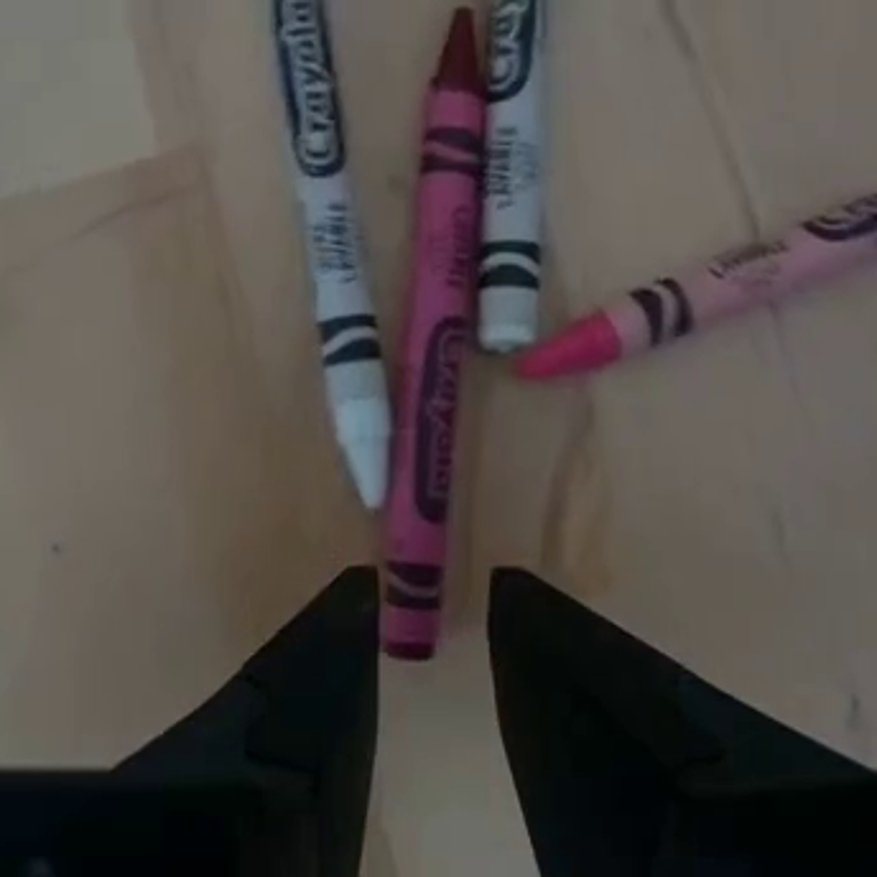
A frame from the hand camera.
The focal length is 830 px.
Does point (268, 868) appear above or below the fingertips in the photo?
below
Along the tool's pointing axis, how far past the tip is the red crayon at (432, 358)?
1.8 cm
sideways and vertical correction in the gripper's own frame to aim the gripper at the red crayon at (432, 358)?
0.2 cm left, then 3.0 cm up
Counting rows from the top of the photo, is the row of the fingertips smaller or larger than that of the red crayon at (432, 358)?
larger
